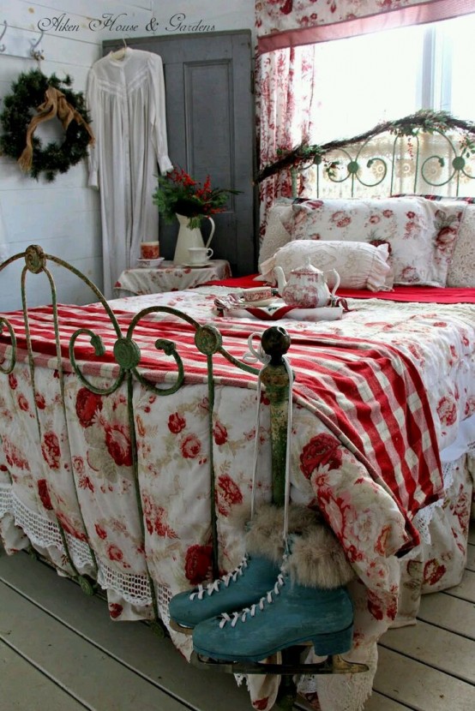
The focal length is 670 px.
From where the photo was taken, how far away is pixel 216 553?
139 centimetres

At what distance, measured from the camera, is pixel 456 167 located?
9.71 feet

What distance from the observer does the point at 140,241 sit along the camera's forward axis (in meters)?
3.83

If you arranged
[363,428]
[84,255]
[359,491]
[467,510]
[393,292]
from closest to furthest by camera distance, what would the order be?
[359,491] → [363,428] → [467,510] → [393,292] → [84,255]

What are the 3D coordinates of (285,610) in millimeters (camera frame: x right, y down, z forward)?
(82, 434, 1142)

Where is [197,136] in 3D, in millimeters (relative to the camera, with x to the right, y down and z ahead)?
(-219, -1203, 3682)

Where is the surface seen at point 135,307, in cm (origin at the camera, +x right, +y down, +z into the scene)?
(-38, -18, 248)

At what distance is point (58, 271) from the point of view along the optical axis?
12.2 ft

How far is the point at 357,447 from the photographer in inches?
49.8

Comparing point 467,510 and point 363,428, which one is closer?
point 363,428

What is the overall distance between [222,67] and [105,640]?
115 inches

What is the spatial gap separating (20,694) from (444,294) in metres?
1.88

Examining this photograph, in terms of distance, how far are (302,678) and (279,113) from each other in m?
2.78

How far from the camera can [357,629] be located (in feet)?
4.10

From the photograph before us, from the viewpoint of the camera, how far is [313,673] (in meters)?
1.21

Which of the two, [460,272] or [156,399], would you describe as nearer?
[156,399]

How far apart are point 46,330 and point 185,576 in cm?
89

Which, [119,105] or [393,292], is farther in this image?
[119,105]

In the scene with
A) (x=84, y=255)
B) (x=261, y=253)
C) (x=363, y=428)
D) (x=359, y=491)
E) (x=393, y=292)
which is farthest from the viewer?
(x=84, y=255)

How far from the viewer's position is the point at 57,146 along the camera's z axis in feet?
11.5

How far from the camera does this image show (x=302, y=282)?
7.32ft

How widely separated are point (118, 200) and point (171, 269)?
642mm

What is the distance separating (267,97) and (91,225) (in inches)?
48.1
